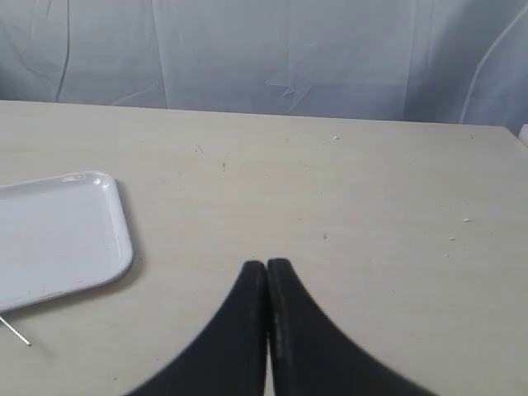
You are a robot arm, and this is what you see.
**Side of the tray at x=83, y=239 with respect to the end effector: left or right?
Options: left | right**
left

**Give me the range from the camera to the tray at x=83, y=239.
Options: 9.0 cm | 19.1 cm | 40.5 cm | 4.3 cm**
40.5 cm

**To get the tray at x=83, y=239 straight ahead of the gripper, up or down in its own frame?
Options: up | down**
down

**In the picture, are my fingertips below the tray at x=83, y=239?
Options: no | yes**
yes

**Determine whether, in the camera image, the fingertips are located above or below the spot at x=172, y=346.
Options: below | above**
above

